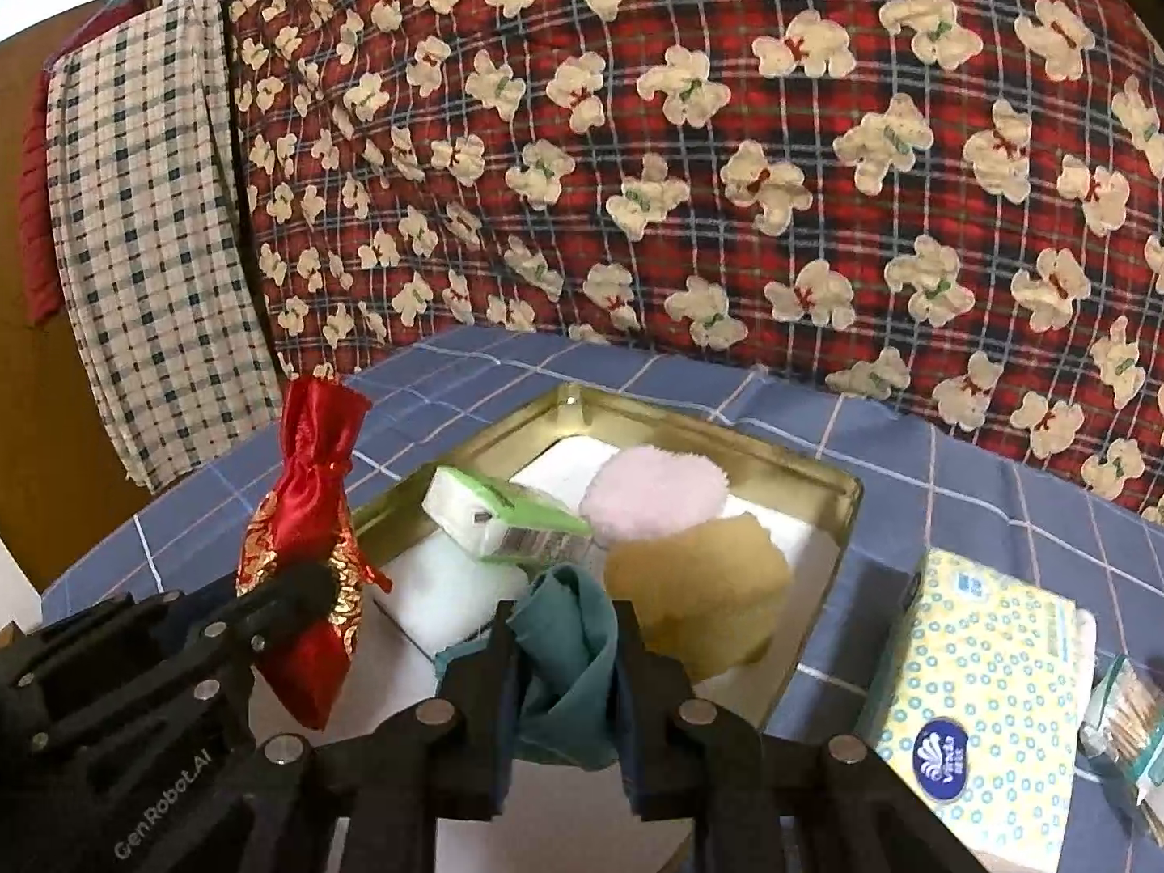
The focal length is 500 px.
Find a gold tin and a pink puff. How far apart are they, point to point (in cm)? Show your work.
Gold tin: at (836, 497), depth: about 22.5 cm
Pink puff: at (654, 488), depth: about 24.3 cm
Difference in the image plane: about 9.4 cm
Depth difference = 24.3 - 22.5 = 1.8 cm
Total distance = sqrt(difference in the image plane^2 + depth difference^2) = sqrt(9.4^2 + 1.8^2) = 9.6 cm
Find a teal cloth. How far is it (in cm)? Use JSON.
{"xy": [567, 643], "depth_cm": 9.7}
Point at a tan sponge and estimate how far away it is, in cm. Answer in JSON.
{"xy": [696, 578], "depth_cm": 16.5}
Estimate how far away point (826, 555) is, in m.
0.232
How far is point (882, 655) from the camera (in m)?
0.180
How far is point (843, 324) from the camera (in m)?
0.338
